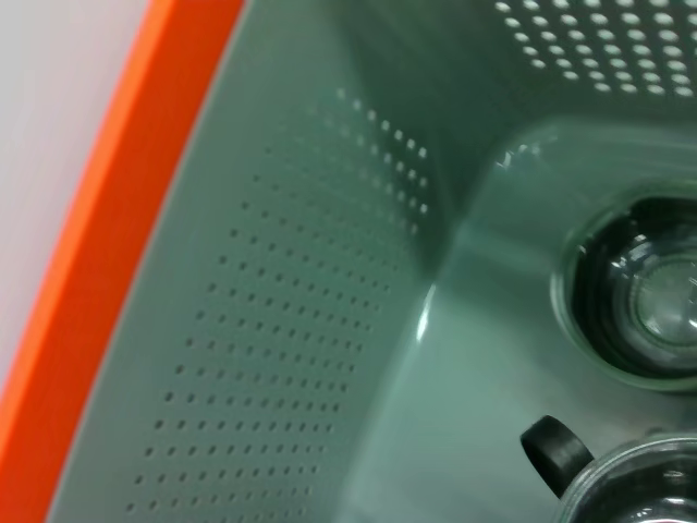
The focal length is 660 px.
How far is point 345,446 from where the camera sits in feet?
1.075

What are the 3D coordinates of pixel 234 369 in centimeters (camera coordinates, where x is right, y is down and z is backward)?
(-3.9, 3.8, -24.5)

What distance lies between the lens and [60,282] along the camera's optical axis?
0.182 metres

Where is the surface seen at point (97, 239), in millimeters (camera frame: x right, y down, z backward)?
(-67, -8, -185)

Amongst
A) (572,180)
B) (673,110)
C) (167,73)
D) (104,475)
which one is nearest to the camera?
(167,73)

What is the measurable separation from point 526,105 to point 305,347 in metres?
0.142

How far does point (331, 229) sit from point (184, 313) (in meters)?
0.071

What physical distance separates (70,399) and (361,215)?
130mm

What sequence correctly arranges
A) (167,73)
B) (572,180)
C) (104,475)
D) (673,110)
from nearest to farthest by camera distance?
1. (167,73)
2. (104,475)
3. (673,110)
4. (572,180)

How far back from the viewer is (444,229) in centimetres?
32.3

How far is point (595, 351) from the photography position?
0.858 ft

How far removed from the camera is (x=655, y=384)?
0.250 m

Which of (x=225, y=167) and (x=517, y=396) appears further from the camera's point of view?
(x=517, y=396)

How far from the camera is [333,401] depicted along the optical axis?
1.001 ft

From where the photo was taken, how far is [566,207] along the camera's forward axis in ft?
0.988

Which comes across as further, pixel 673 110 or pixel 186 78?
pixel 673 110

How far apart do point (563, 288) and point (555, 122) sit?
80mm

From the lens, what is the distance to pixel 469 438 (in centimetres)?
30.7

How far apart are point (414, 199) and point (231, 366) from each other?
11.2 centimetres

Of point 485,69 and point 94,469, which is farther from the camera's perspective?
point 485,69

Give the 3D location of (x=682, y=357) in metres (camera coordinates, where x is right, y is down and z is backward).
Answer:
(0.129, 0.035, -0.254)

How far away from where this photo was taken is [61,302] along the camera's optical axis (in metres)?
0.183

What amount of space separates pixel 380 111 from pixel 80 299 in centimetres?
13.2
